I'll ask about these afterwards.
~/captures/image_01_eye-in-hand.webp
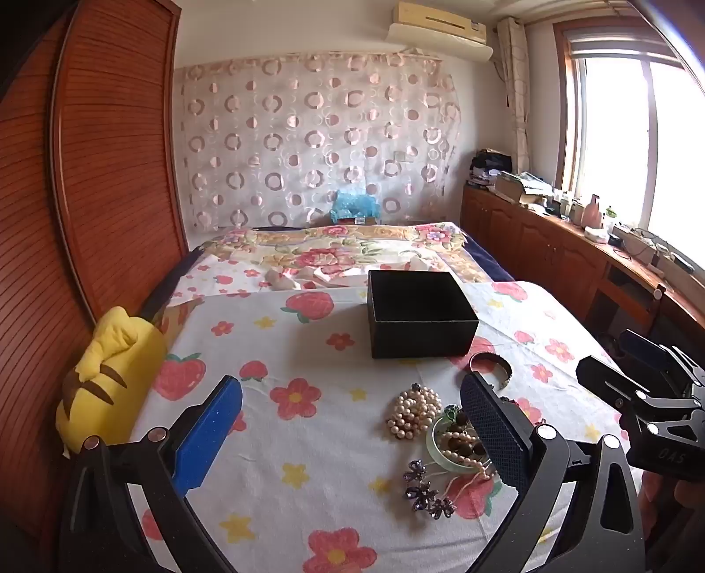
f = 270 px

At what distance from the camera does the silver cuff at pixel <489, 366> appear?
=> approximately 12.1 in
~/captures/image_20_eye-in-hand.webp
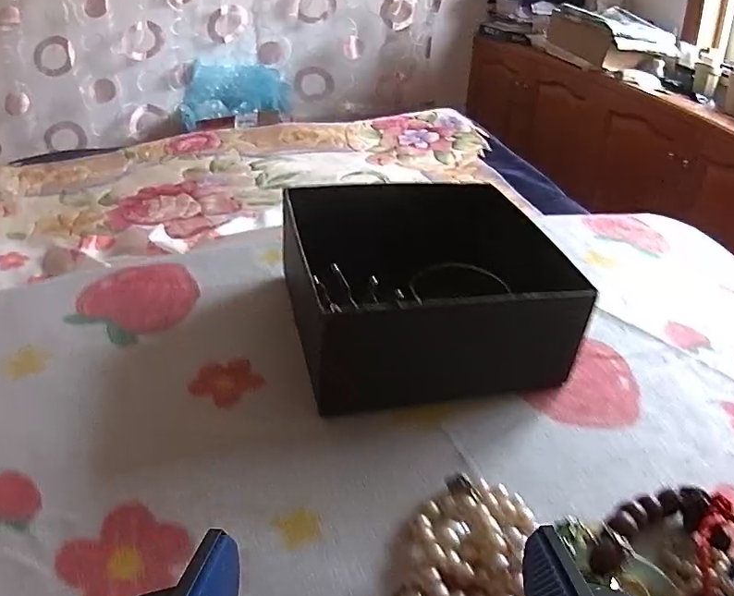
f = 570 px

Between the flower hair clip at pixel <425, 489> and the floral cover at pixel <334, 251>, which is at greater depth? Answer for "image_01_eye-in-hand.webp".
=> the floral cover
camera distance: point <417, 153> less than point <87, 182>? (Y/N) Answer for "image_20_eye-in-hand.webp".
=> N
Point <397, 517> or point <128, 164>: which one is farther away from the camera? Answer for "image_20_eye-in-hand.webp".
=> point <128, 164>
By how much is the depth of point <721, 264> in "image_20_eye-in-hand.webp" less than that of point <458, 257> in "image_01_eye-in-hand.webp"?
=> 32.6 in
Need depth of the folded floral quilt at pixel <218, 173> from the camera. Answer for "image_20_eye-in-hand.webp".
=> approximately 47.9 in
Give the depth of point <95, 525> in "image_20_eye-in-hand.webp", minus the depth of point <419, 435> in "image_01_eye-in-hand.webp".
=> -1.8 in
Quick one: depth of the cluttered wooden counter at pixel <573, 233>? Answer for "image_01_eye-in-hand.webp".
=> approximately 42.1 in
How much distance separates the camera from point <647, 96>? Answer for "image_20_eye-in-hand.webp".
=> approximately 57.2 in
